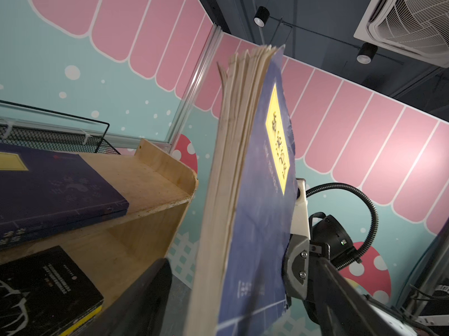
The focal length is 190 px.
Would a 30 centimeters forward shift leave the gripper's fingertips short of the blue book at pixel column 38, row 194?
(A) No
(B) Yes
Answer:
A
In the camera image, is the blue book at pixel column 38, row 194 up or down from the black book at pixel column 34, row 296?
(A) down
(B) up
Answer:
B
Would the fingertips end up short of the black book at pixel column 34, row 296 if the gripper moved forward exactly 5 centimeters?
(A) Yes
(B) No
Answer:
A
Is the black book at pixel column 34, row 296 currently left of the gripper?
(A) No
(B) Yes
Answer:
B
right or left: to end up in the horizontal centre of the frame, which way does the blue book at pixel column 38, row 194 move?
(A) left
(B) right
Answer:
B
